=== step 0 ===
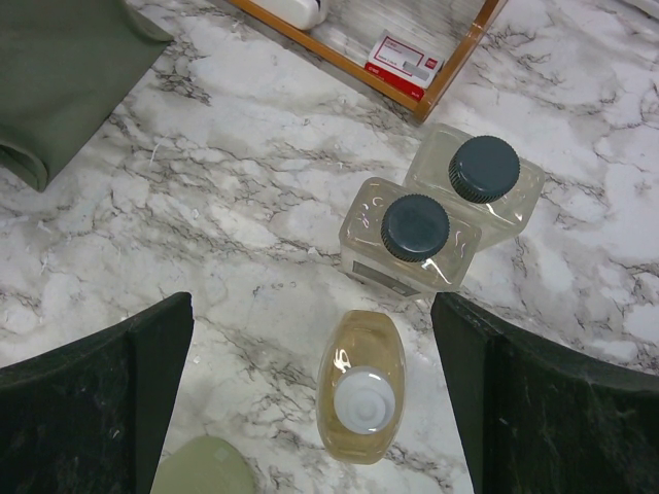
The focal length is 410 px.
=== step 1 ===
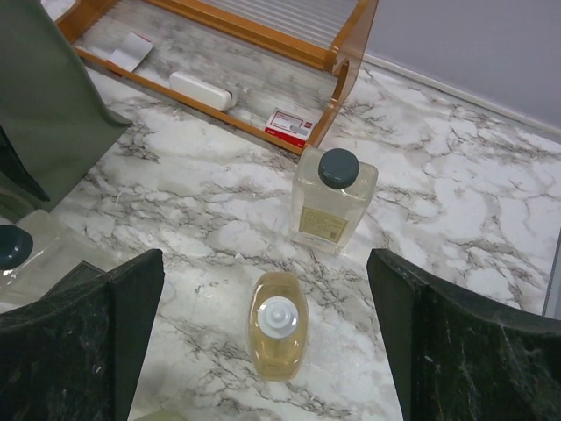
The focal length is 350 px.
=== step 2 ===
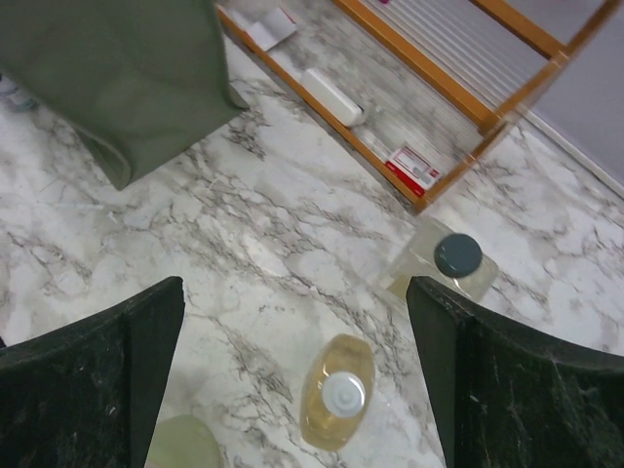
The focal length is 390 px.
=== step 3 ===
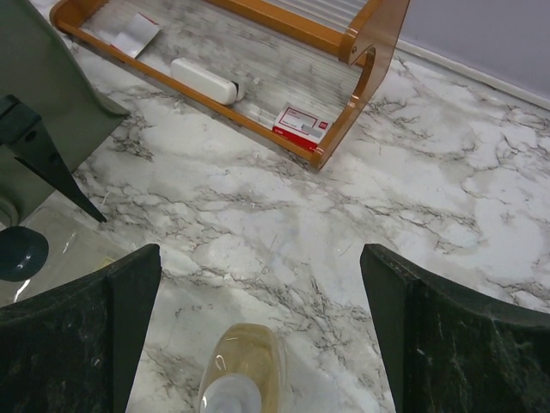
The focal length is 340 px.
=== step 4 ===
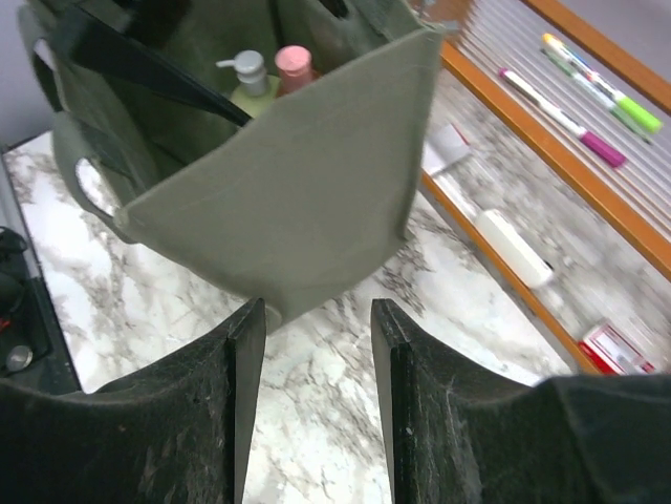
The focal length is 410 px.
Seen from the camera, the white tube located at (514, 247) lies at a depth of 455 mm.
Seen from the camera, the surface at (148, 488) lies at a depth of 60 mm.
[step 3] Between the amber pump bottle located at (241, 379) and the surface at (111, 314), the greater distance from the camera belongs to the amber pump bottle located at (241, 379).
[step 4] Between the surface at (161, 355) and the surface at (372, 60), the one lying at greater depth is the surface at (161, 355).
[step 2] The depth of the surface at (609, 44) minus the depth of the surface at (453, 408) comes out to 344 mm.
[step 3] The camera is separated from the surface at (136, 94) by 494 mm.
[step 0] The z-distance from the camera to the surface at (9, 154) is 409 mm.
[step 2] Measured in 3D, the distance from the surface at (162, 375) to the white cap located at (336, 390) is 163 mm.
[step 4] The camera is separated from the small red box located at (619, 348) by 420 mm.
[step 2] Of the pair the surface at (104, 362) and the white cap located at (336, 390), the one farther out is the white cap located at (336, 390).
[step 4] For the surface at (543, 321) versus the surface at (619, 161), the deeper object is the surface at (543, 321).
